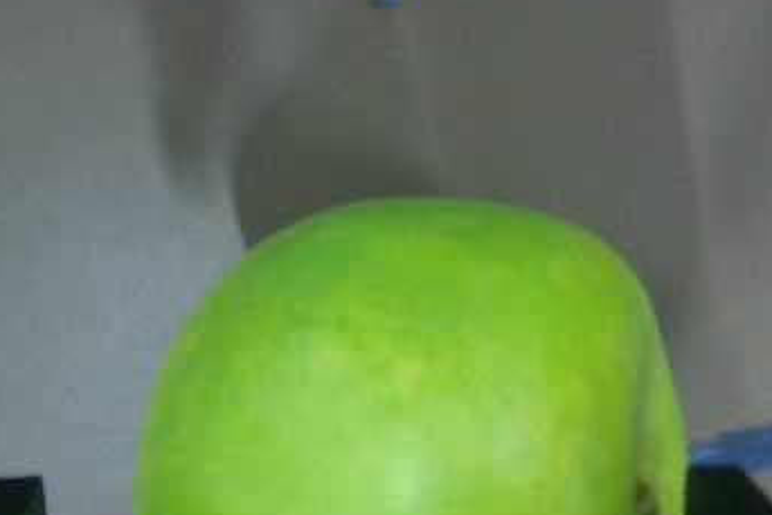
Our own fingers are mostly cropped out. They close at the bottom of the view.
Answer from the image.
Say whether the green apple near (415, 453) is less than 0.08 m from the pincer tips. Write 1 for yes and 0 for no. 1
